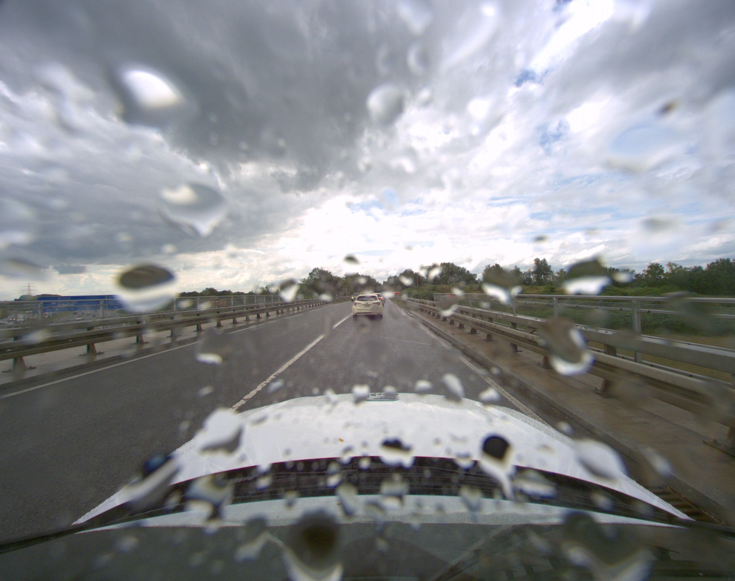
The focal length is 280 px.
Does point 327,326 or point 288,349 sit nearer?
point 288,349

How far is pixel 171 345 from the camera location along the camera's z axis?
809cm

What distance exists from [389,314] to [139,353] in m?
13.9

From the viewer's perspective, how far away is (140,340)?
8150mm

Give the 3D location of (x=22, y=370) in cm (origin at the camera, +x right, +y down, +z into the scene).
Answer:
(-677, 156, 531)

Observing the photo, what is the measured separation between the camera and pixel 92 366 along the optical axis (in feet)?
19.3

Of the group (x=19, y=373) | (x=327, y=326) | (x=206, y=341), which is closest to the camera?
(x=19, y=373)

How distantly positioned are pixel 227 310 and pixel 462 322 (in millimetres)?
10369

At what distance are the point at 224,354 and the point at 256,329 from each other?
5040 millimetres

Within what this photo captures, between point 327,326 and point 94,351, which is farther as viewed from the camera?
point 327,326

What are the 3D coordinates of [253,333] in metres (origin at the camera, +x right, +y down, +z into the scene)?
(-4.49, 1.66, 10.38)

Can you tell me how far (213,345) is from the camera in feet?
26.2

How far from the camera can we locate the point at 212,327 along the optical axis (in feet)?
39.2

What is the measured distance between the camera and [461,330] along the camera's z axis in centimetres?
986

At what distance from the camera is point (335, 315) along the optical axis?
59.5 ft

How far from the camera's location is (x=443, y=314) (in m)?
12.0

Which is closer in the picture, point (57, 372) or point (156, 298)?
point (57, 372)

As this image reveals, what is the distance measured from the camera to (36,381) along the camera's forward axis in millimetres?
4962

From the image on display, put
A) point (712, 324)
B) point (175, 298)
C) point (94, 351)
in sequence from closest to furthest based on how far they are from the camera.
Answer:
point (94, 351) < point (175, 298) < point (712, 324)

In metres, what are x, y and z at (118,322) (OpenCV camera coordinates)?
(-6.85, 0.89, 7.41)

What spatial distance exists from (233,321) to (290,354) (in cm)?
808

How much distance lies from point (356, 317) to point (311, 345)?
763 cm

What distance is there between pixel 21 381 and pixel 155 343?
3.42 meters
